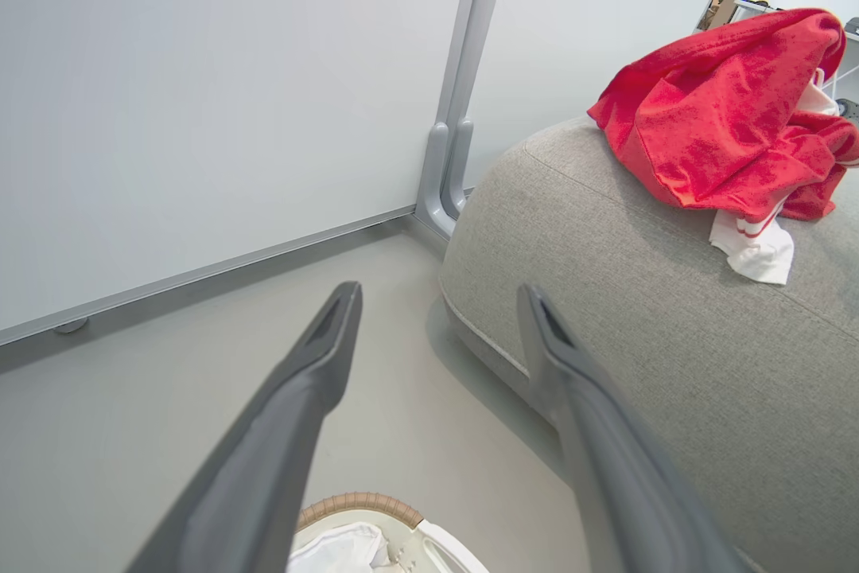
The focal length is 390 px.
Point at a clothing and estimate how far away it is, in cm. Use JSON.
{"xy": [713, 135], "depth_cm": 29.4}
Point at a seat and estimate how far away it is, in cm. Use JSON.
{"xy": [713, 398], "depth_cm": 31.2}
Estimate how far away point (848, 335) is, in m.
0.266
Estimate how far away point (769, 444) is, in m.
0.293
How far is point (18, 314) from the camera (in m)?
0.399
